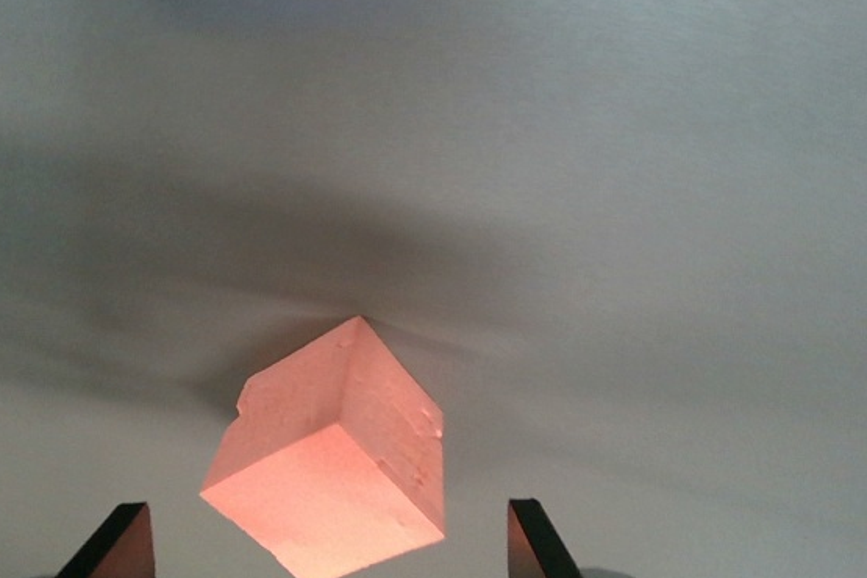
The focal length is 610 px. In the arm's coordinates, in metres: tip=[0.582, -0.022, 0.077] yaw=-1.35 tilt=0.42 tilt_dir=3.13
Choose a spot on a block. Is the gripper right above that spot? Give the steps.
Block: at (327, 469)
Where the gripper would land: (342, 446)
Gap right in the picture ≈ -0.005 m
Gap up in the picture ≈ -0.010 m
Picture right, in the arm's axes = (cos(yaw), sin(yaw)) = (cos(-1.35), sin(-1.35)) = (0.219, -0.976)
Picture up, in the arm's axes = (-sin(yaw), cos(yaw)) = (0.976, 0.219)
Move = gap right × picture right + gap up × picture up = -0.005 × (0.219, -0.976) + (-0.010) × (0.976, 0.219) = (-0.011, 0.003) m
Target = tip + move = (0.582, -0.022) + (-0.011, 0.003) = (0.571, -0.019) m
Distance to move = √((-0.011)² + 0.003²) = 0.011 m
Lined up (within 0.02 m)? 0.011 < 0.02, so yes
